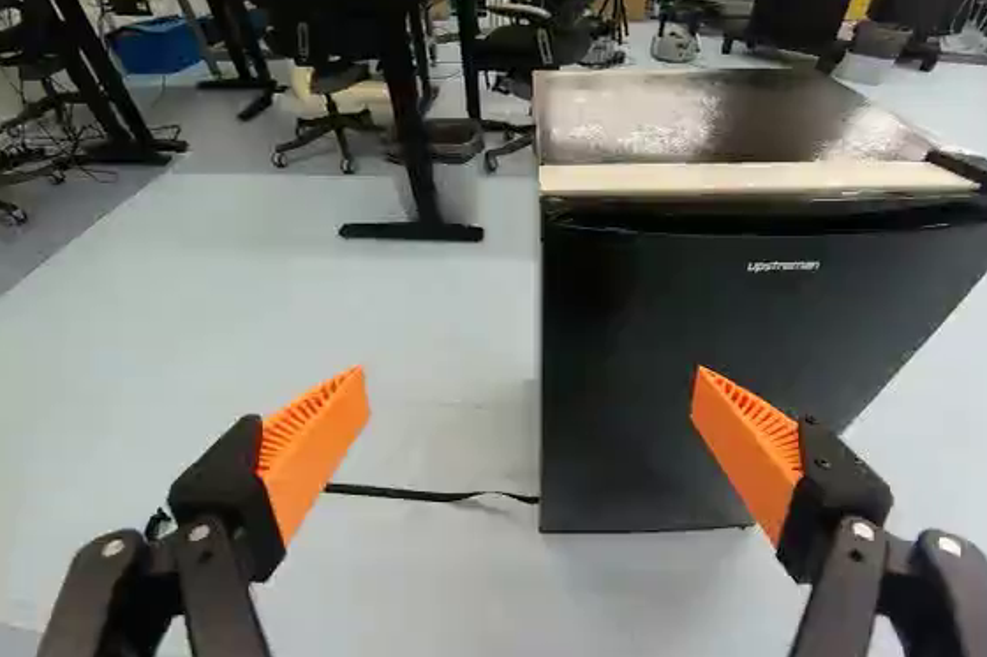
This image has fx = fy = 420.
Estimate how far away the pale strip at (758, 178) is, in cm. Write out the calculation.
Physical size: about 42.1 cm
Endpoints: (540, 182), (961, 176)
Size in pixels = sqrt((961 - 540)^2 + (182 - 176)^2) = 421 px
Distance from the camera = focal length * physical size / size in pixels = 420 * 42.1 / 421 = 42.0 cm
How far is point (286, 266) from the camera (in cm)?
152.5
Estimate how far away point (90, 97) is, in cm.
200.5
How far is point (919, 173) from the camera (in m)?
0.41
